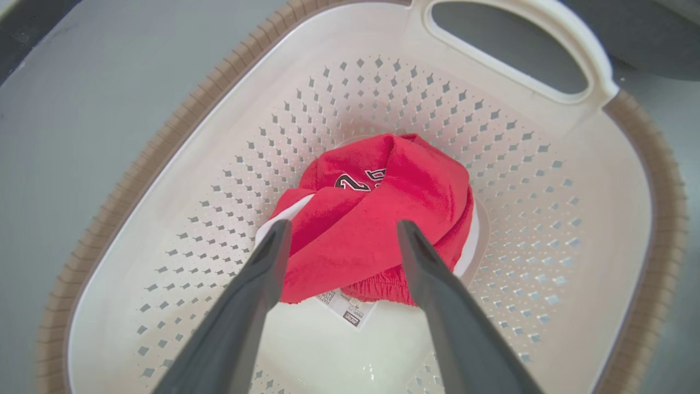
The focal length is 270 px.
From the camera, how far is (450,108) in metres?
0.196

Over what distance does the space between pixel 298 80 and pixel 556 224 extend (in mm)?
208

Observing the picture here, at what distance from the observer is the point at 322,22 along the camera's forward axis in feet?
0.542

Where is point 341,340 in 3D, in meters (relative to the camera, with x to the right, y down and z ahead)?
(-0.009, 0.137, 0.278)

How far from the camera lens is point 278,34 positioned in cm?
16.0

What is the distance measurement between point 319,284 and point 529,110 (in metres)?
0.181

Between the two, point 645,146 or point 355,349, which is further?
point 355,349

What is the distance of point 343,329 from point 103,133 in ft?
1.359

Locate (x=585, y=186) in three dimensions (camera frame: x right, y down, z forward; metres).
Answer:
(0.138, -0.013, 0.151)

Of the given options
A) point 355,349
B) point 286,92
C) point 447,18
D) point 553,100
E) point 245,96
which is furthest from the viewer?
point 447,18

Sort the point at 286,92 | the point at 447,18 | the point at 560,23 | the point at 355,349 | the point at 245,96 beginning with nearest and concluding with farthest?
the point at 560,23 < the point at 245,96 < the point at 286,92 < the point at 355,349 < the point at 447,18

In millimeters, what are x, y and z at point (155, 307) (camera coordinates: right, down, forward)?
(-149, 75, 198)

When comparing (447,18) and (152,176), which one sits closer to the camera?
(152,176)

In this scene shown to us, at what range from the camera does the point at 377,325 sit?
0.279 m

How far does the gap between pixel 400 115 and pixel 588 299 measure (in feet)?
0.597

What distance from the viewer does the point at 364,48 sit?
7.30 inches

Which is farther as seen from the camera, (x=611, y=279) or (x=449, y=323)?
(x=611, y=279)

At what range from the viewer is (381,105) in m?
0.233

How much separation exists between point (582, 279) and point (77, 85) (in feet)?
2.031

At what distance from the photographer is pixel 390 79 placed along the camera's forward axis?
20.4 cm

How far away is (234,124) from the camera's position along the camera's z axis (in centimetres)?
18.5

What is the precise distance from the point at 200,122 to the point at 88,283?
114mm

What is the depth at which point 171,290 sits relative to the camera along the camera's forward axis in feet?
0.693
